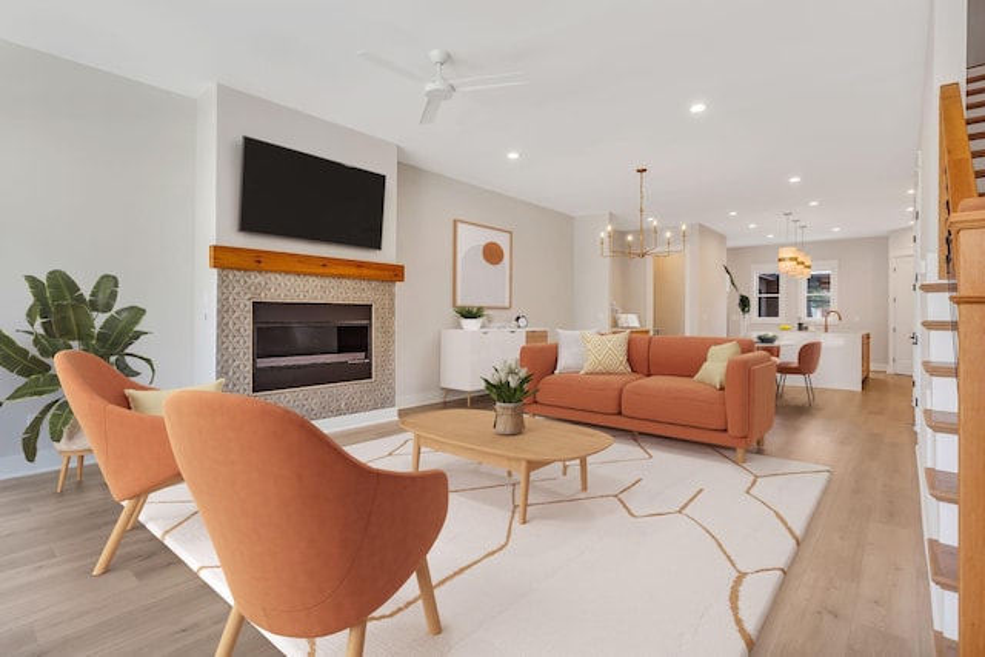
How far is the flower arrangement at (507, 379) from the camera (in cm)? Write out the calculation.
Edge pixels: (482, 379), (532, 379)
Actual span ≈ 29.0 cm
Span in the image = 532 - 482 = 50 px
Focal length ≈ 490 px
Distance from the camera = focal length · actual span / span in the image = 490 · 29.0 / 50 = 284.2 cm
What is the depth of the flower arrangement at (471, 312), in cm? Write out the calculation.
Edge pixels: (455, 312), (485, 312)
Actual span ≈ 37.0 cm
Span in the image = 485 - 455 = 30 px
Distance from the camera = focal length · actual span / span in the image = 490 · 37.0 / 30 = 604.3 cm
